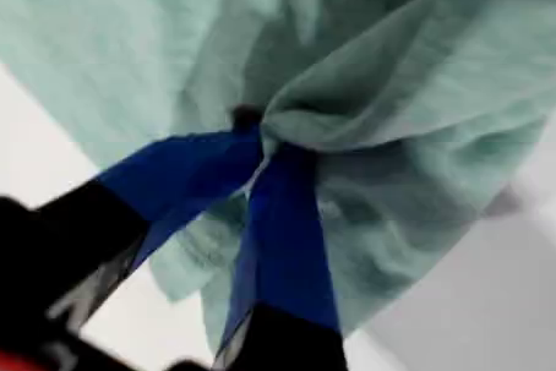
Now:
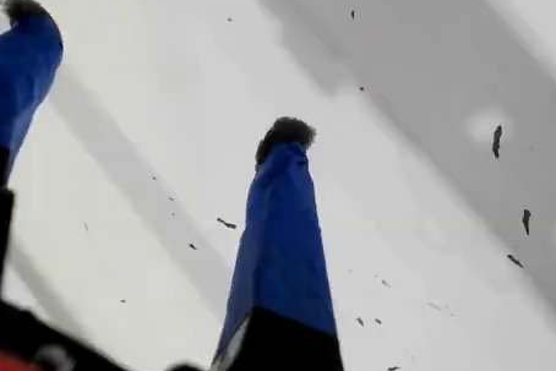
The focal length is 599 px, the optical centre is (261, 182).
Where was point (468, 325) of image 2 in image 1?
out of view
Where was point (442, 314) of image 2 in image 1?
out of view
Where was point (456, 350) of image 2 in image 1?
out of view
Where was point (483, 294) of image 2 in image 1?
out of view
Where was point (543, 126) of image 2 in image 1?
out of view
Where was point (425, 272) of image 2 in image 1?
out of view
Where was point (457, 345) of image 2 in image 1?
out of view
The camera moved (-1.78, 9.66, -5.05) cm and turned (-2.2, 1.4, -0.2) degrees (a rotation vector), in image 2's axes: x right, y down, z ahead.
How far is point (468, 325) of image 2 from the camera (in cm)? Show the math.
Match in image 1: out of view, so can't triangulate
Depth ≈ 22.7 cm
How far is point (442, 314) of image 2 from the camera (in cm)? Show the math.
Match in image 1: out of view, so can't triangulate
Depth ≈ 23.1 cm
